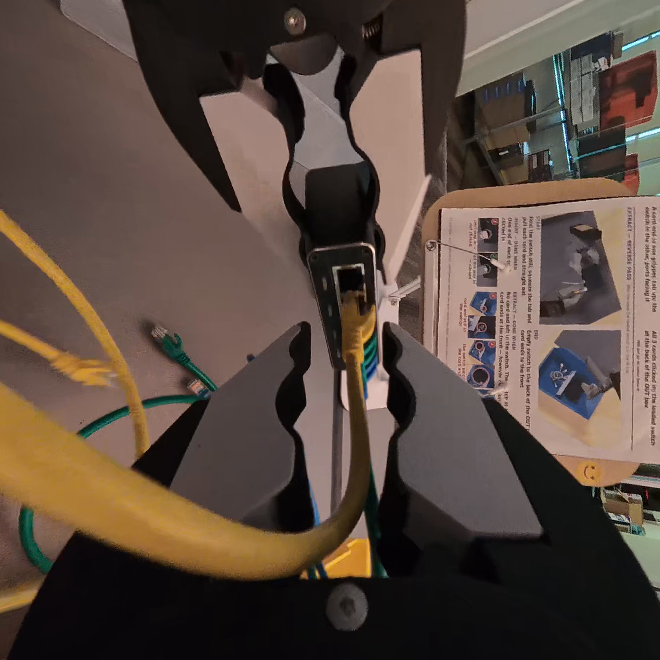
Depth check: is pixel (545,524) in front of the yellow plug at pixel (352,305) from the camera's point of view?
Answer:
Yes
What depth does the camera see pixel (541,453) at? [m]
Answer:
0.075 m
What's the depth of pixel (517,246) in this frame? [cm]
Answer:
41.3 cm
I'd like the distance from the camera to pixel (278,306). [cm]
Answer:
42.2 cm
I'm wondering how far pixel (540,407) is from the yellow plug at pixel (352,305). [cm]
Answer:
33.4 cm
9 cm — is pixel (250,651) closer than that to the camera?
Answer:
Yes
